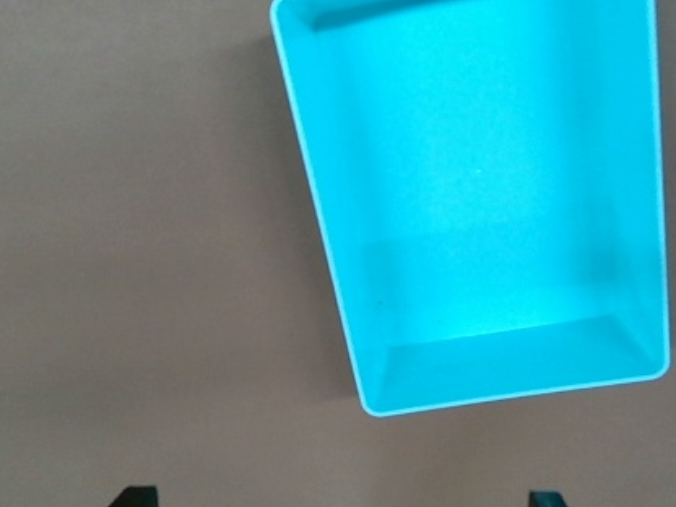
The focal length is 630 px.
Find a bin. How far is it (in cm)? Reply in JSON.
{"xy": [476, 174], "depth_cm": 53.4}
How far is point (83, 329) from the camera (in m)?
0.603
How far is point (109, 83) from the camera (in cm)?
52.1
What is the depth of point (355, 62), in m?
0.507
